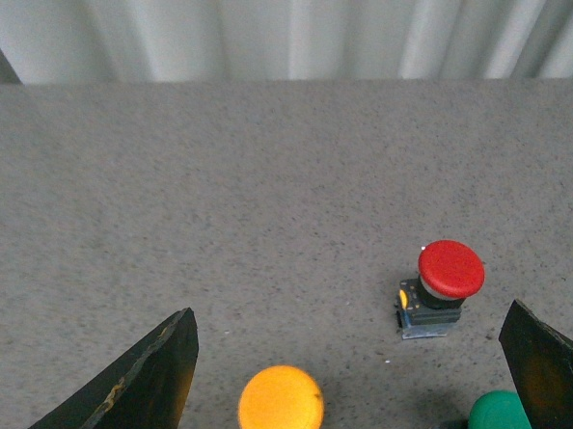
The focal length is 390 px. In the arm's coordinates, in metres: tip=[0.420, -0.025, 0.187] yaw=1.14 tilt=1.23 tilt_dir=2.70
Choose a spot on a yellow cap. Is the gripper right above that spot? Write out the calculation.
Yellow cap: at (282, 402)
Spot straight below the gripper: (323, 411)
Gap right in the image ≈ -0.019 m
Gap up in the image ≈ 0.003 m
Image right, in the arm's axes = (cos(yaw), sin(yaw)) = (cos(1.14), sin(1.14)) = (0.418, 0.909)
Image up, in the arm's axes = (-sin(yaw), cos(yaw)) = (-0.909, 0.418)
Move = gap right × image right + gap up × image up = -0.019 × (0.418, 0.909) + 0.003 × (-0.909, 0.418) = (-0.011, -0.016) m
Target = tip + move = (0.420, -0.025) + (-0.011, -0.016) = (0.409, -0.041) m
Length of the move = √((-0.011)² + (-0.016)²) = 0.019 m
Lined up (within 0.02 m)? 0.019 < 0.02, so yes
